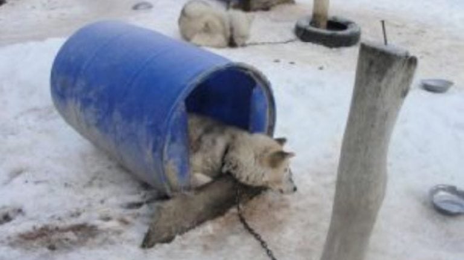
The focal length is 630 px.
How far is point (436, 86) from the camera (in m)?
6.969
